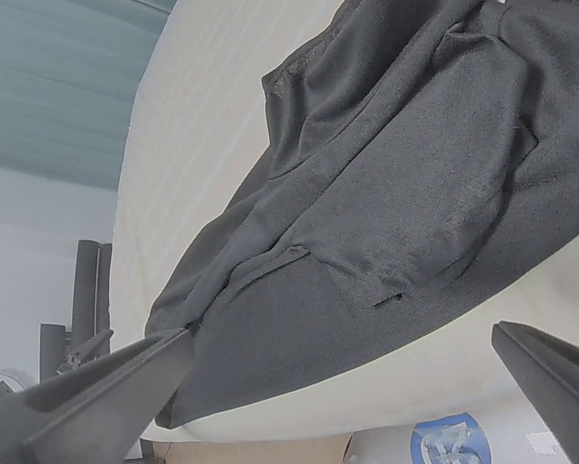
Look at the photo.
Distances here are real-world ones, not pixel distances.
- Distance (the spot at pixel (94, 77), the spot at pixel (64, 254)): 51.2 in.
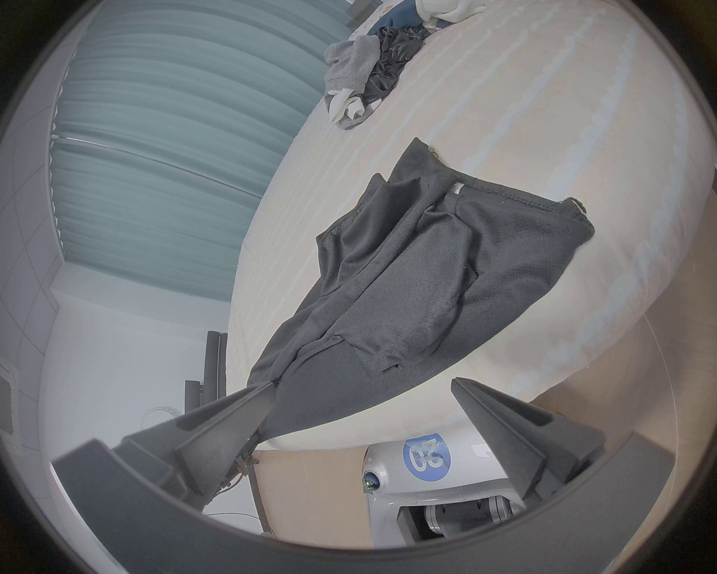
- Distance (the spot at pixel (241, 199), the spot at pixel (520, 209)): 75.7 in.
